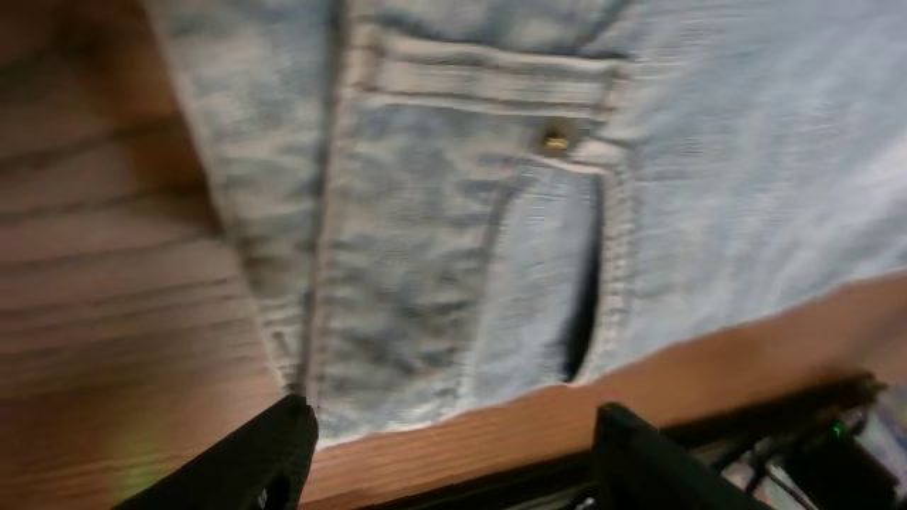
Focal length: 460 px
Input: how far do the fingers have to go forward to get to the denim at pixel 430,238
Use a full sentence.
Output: The axial distance from the jaws to the denim at pixel 430,238 is 4.3 cm.
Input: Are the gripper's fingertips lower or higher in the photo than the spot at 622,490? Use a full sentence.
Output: In the photo, the gripper's fingertips appear higher than the spot at 622,490.
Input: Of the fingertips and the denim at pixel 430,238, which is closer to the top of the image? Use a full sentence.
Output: The denim at pixel 430,238 is closer to the top edge than the fingertips.
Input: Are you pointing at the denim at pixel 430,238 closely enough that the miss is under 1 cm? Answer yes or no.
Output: No.
